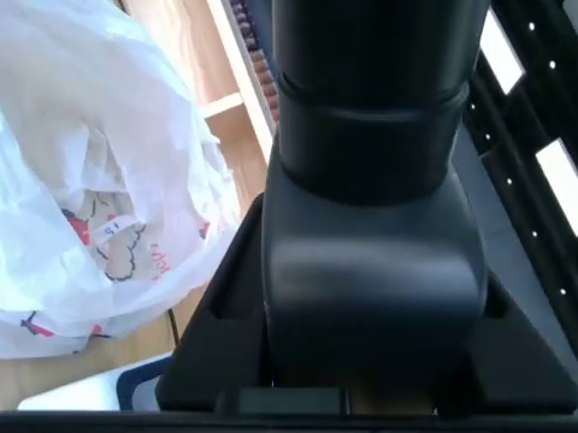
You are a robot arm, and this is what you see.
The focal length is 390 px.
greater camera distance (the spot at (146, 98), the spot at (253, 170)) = The spot at (253, 170).
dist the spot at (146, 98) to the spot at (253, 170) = 23 cm.
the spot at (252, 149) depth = 62 cm.
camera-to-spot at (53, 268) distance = 16 cm.
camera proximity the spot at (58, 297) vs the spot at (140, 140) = The spot at (58, 297).
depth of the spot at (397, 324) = 7 cm.
